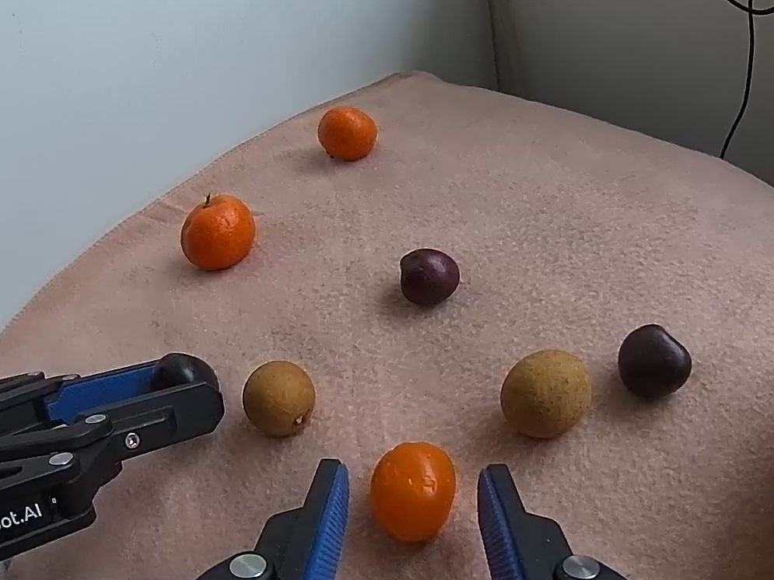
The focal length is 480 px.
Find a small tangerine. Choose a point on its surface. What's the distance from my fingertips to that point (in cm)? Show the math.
Where the fingertips would meet: at (410, 487), depth ≈ 12.9 cm
Small tangerine: at (413, 490), depth ≈ 12.3 cm
Forward = object depth − fingertip depth = 12.3 − 12.9 = -0.6 cm
Right of the fingertips ≈ 0.1 cm
Down from the fingertips ≈ -0.1 cm
Total distance = √(forward² + right² + down²) = √((-0.6)² + 0.1² + (-0.1)²) = 0.6 cm
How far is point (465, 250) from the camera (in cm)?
21.0
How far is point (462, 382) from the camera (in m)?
0.17
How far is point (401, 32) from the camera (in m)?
0.35
